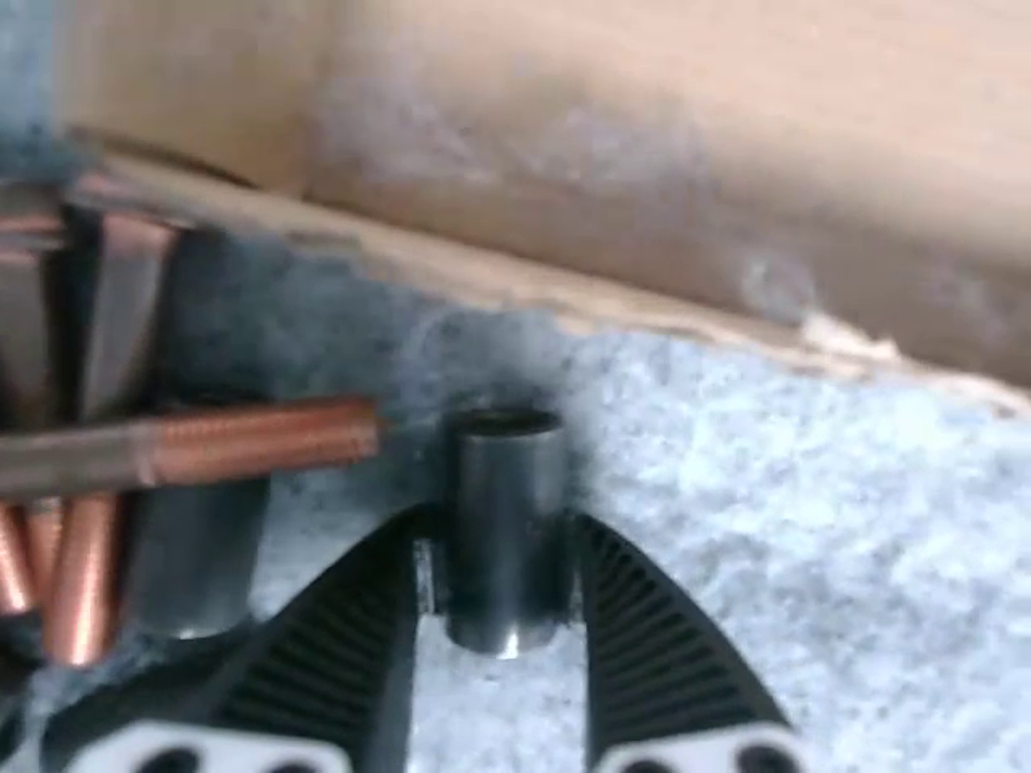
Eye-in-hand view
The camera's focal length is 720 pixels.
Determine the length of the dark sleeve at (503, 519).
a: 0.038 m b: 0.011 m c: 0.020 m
a

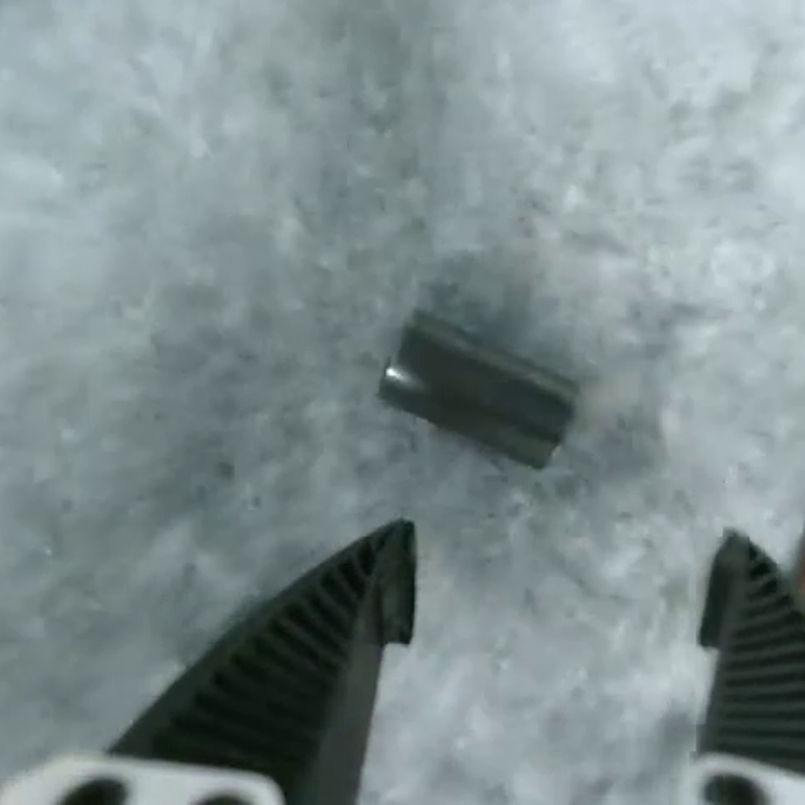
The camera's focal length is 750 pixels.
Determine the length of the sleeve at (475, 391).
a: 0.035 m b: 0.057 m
a

